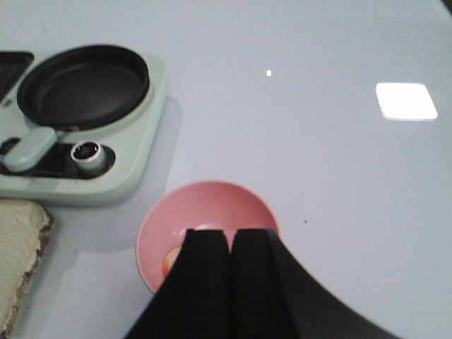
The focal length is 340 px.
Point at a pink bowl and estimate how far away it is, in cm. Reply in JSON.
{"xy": [203, 205], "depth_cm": 36.8}
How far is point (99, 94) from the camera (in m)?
0.471
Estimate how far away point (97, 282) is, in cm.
35.7
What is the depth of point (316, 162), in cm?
43.9
